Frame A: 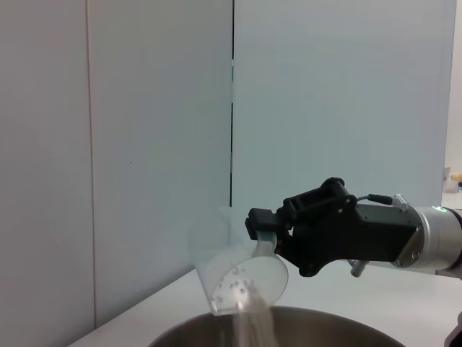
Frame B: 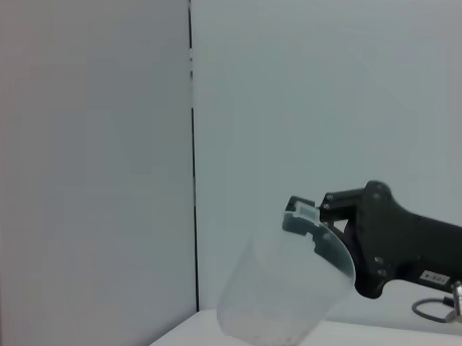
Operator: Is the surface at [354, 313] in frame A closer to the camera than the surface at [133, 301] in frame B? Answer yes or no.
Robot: yes
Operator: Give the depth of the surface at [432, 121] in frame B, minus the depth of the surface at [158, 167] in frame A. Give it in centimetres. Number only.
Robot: 11.0
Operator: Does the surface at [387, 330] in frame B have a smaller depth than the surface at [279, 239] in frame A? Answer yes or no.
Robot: no
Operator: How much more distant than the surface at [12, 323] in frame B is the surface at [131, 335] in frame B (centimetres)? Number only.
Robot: 18.7
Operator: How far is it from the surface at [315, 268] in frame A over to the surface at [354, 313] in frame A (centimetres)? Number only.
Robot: 26.0
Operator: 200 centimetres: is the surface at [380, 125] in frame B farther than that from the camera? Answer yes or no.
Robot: no
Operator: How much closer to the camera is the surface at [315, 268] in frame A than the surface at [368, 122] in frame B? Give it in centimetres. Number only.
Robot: 41.5
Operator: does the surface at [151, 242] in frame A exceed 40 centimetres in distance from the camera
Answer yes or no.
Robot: yes
